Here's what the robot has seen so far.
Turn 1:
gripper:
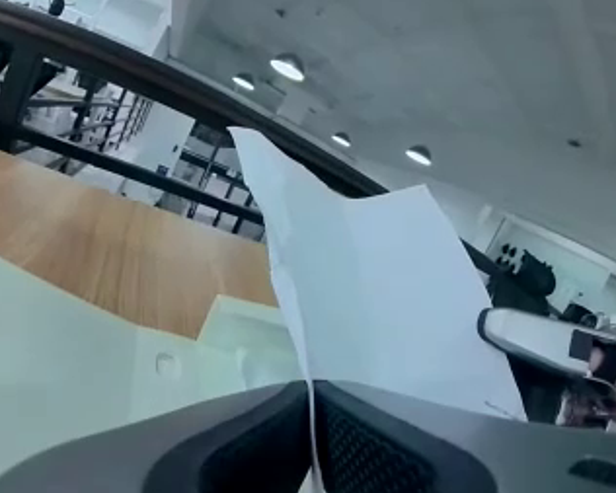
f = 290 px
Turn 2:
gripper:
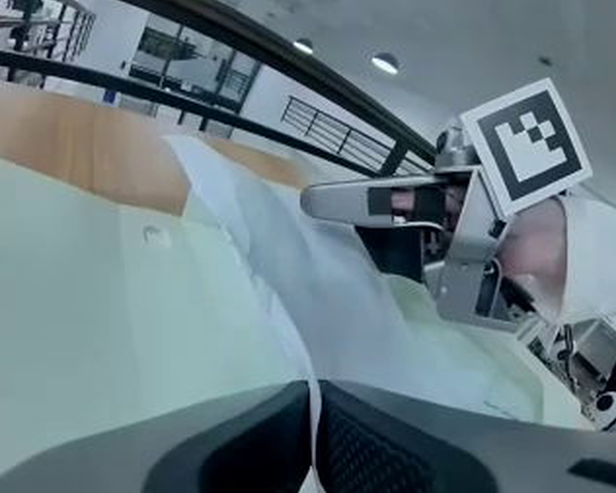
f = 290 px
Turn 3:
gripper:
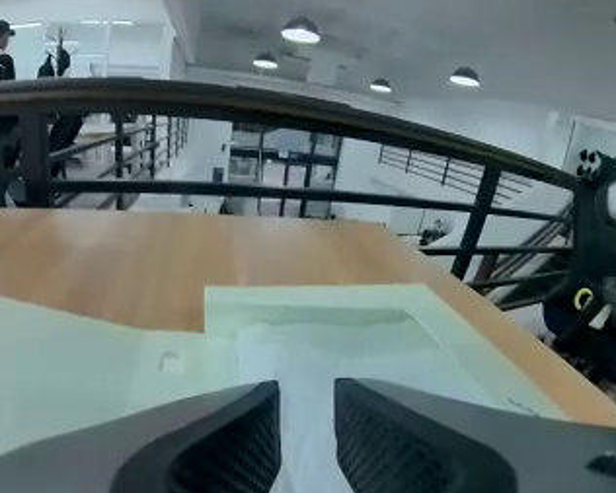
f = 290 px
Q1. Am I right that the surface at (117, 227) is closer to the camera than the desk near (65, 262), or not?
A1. no

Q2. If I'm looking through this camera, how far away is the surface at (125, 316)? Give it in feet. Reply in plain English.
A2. Roughly 0.9 feet from the viewpoint.

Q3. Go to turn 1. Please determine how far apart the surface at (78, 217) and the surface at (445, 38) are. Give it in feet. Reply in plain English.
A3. Close to 14.6 feet.

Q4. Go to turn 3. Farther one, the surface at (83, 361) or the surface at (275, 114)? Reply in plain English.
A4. The surface at (275, 114) lies farther out.

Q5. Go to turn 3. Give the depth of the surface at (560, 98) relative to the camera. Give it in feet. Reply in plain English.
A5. Somewhere near 13.8 feet.

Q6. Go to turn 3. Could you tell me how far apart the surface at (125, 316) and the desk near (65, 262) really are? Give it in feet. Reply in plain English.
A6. I get 0.5 feet.

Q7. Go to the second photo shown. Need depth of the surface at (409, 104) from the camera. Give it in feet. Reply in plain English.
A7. It's 18.9 feet away.

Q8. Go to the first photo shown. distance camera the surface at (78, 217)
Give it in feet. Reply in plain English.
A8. 1.1 feet.

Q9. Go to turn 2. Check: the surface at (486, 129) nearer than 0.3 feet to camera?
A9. no

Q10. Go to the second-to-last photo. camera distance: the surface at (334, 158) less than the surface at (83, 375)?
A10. no

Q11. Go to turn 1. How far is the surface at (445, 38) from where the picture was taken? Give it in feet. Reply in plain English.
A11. Somewhere near 10.4 feet.

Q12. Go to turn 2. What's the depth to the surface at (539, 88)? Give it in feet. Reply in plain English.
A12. About 0.4 feet from the camera.

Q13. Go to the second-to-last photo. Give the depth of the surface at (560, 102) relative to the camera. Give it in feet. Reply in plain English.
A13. It's 0.4 feet away.

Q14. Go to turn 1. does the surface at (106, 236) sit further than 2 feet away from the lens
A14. no

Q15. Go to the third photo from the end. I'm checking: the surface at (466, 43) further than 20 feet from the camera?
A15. no

